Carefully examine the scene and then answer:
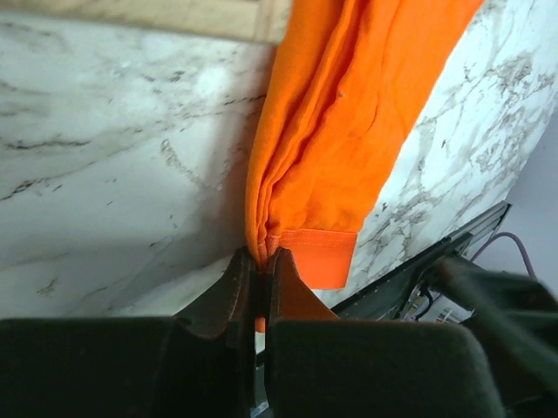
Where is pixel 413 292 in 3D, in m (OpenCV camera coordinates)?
(0.171, 0.102, 0.441)

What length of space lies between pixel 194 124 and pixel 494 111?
333 mm

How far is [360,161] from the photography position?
153 mm

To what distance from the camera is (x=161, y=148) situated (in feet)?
0.352

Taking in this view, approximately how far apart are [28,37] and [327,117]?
0.292 feet

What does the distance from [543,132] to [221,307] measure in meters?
0.731

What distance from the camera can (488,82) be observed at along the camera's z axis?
0.919 feet

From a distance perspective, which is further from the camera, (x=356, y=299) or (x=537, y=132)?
(x=537, y=132)

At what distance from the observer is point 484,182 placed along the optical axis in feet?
1.493

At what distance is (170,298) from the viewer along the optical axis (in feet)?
0.473

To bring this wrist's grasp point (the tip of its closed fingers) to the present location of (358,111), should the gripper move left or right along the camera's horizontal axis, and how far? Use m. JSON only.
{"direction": "right", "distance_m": 0.037}

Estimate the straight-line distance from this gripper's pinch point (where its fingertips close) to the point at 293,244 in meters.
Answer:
0.014

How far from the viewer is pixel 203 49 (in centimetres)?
10.1

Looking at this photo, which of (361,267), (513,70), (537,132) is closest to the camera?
(361,267)

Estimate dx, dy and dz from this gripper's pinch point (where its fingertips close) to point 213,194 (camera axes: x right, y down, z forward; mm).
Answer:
(-20, -26, -17)

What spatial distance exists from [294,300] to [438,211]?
326mm

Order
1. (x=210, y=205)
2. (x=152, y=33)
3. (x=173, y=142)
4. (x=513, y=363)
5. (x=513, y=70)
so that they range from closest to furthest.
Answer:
(x=152, y=33) < (x=173, y=142) < (x=210, y=205) < (x=513, y=363) < (x=513, y=70)

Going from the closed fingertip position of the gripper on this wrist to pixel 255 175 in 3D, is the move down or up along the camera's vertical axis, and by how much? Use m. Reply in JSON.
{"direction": "up", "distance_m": 0.032}

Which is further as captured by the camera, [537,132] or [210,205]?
[537,132]

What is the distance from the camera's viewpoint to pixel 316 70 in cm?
11.6

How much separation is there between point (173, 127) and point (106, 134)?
0.020 meters

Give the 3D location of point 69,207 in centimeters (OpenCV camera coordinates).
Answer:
(-6.1, -0.2, 9.7)

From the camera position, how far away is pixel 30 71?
0.248 feet

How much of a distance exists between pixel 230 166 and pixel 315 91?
42mm

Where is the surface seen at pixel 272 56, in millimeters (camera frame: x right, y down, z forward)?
(-3, -55, 119)

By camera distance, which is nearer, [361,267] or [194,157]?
[194,157]

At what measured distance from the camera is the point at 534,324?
0.615 ft
